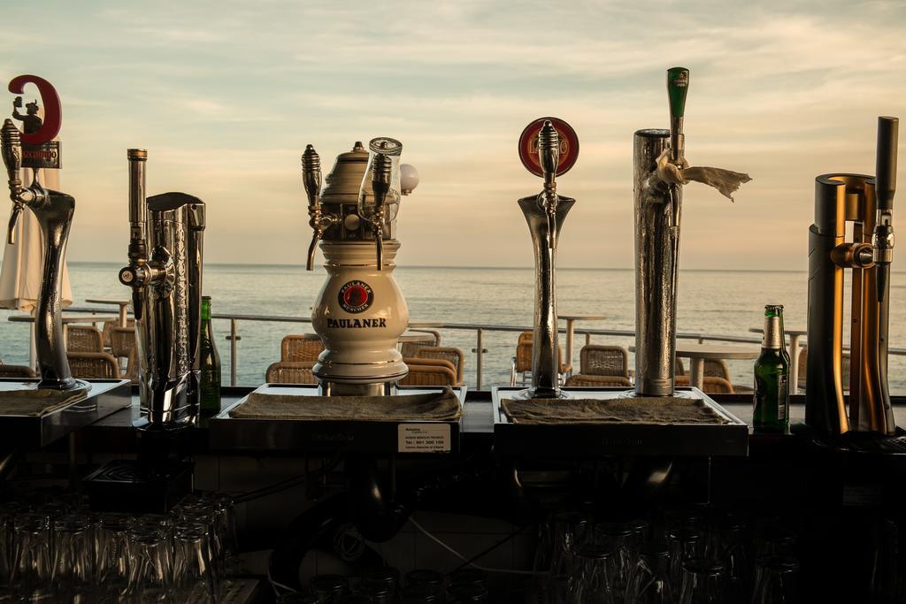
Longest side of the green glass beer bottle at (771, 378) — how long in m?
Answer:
0.23m
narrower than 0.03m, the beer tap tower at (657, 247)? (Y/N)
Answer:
N
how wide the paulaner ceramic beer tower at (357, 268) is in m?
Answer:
0.16m
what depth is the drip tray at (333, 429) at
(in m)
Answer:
2.11m
